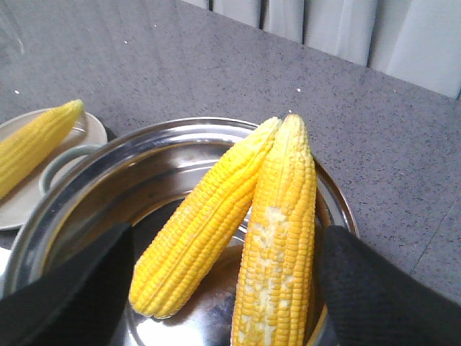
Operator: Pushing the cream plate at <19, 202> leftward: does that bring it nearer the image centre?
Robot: no
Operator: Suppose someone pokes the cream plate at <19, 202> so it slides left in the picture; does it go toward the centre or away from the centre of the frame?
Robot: away from the centre
